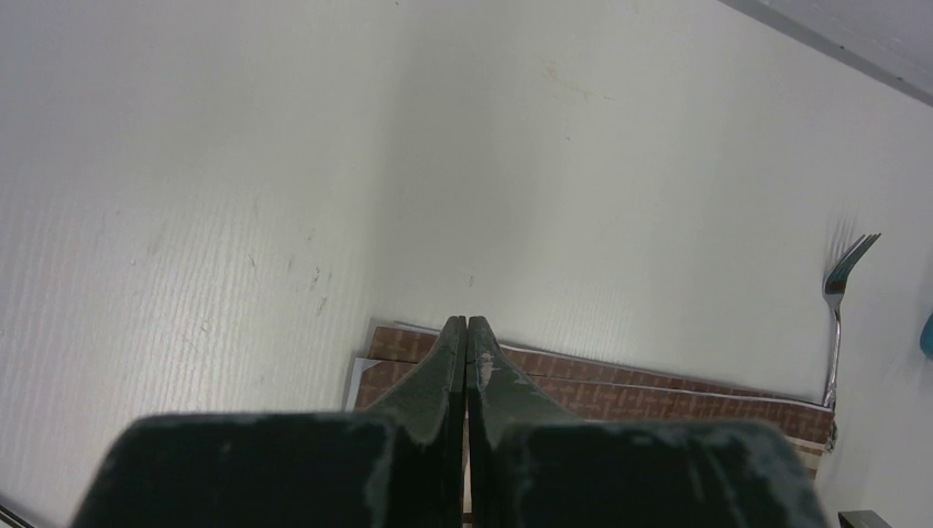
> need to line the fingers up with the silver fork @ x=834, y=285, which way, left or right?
Going by the photo, right.
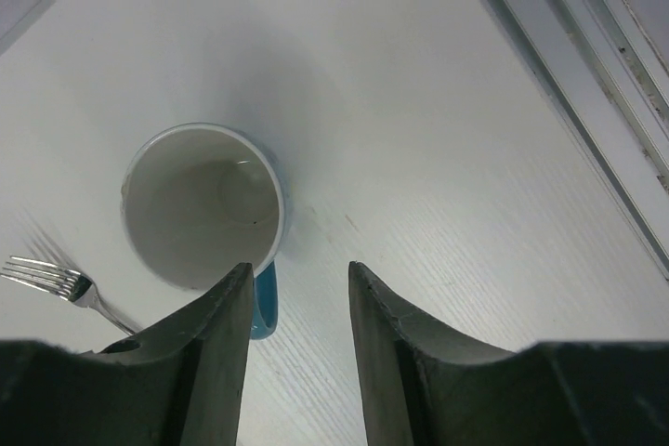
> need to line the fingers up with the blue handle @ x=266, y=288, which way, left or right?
Going by the photo, left.
